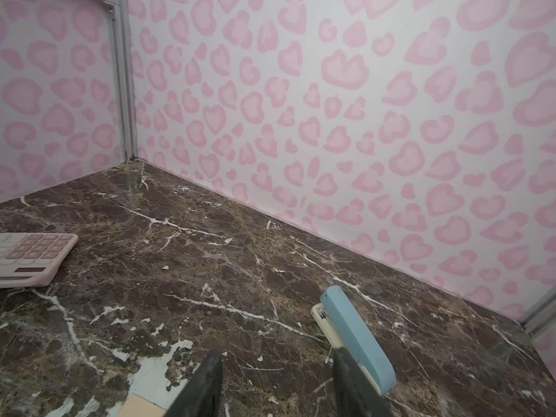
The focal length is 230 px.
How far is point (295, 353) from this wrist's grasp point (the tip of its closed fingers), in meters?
0.31

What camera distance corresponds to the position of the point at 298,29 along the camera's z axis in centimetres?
50.8

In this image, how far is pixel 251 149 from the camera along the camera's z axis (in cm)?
64.4

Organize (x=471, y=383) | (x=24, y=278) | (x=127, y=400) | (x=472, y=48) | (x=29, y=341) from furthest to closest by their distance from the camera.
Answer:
(x=472, y=48) > (x=471, y=383) > (x=24, y=278) > (x=29, y=341) > (x=127, y=400)

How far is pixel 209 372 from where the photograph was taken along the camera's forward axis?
7.4 centimetres

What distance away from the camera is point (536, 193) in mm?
471

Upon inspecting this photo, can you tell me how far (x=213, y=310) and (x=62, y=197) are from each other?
438 mm

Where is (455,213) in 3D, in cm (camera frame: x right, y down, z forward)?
(40.4, 1.2, 53.4)

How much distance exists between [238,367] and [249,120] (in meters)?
0.52

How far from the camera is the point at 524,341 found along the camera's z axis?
498 millimetres

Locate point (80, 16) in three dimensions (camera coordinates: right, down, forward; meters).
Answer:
(-0.468, -0.425, 0.552)

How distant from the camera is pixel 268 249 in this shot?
0.54m

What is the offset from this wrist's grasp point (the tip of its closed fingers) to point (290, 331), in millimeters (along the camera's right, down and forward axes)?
(23, 142, 295)

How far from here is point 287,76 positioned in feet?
1.80

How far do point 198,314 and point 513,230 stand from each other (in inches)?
25.98

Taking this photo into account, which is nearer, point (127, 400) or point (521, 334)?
point (127, 400)

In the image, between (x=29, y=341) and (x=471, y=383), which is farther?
(x=471, y=383)

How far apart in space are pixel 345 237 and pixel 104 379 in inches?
21.73

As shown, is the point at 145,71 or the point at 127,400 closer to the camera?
the point at 127,400

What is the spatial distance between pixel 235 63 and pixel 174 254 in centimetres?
44.6

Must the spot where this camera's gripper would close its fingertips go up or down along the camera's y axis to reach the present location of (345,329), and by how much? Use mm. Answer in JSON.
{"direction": "down", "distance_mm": 123}

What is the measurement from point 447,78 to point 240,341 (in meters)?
0.58

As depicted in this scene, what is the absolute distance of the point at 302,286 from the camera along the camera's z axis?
47.6cm

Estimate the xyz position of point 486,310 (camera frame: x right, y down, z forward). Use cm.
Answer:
(48.7, 22.2, 54.7)

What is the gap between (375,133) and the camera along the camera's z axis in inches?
20.91

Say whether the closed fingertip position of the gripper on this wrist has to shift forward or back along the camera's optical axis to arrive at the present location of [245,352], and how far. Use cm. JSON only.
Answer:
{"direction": "forward", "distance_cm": 25.1}

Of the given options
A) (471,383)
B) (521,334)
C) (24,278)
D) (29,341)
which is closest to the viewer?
(29,341)
